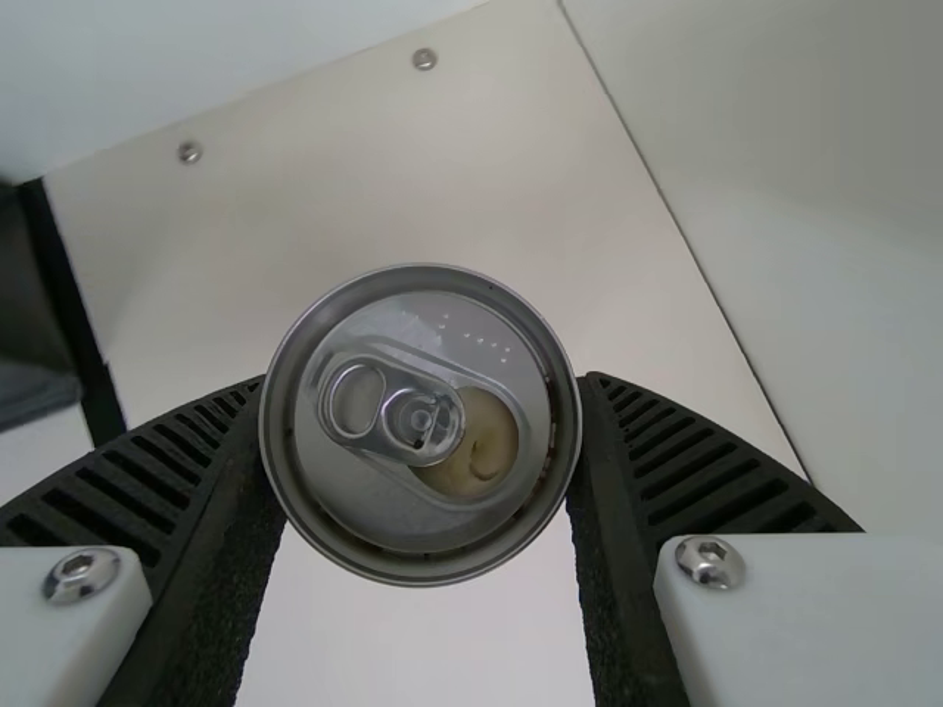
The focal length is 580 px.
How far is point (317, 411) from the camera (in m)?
0.10
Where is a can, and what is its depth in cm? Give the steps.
Position in the image: (420, 419)
Edges: (260, 425), (581, 425)
Span in the image = 581 - 260 = 321 px
Physical span ≈ 5.4 cm
Depth = focal length * physical span / span in the image = 580 * 5.4 / 321 = 9.8 cm
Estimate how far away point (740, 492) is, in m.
0.08
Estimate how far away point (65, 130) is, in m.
0.29
